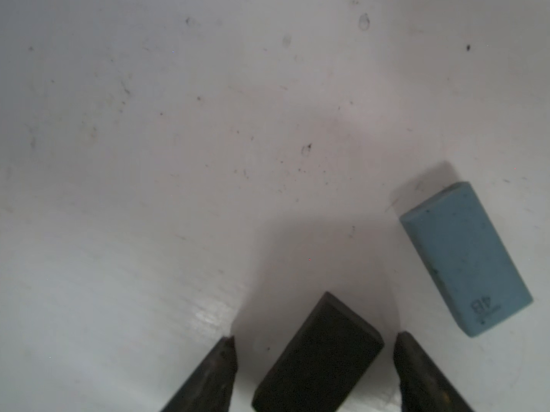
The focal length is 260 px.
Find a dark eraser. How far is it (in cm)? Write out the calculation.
Location: (332, 350)
Opposite edges: (285, 348), (348, 393)
Apparent size = √((348 − 285)² + (393 − 348)²) = 77 px
Actual size ≈ 2.6 cm
Depth = focal length × actual size ÷ apparent size = 260 × 2.6 ÷ 77 = 8.8 cm
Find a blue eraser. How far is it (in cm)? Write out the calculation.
Location: (447, 225)
Opposite edges: (432, 197), (501, 321)
Apparent size = √((501 − 432)² + (321 − 197)²) = 142 px
Actual size ≈ 4.5 cm
Depth = focal length × actual size ÷ apparent size = 260 × 4.5 ÷ 142 = 8.2 cm
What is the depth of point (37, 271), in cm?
9.5
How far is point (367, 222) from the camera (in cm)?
9.5
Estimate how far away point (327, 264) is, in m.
0.096
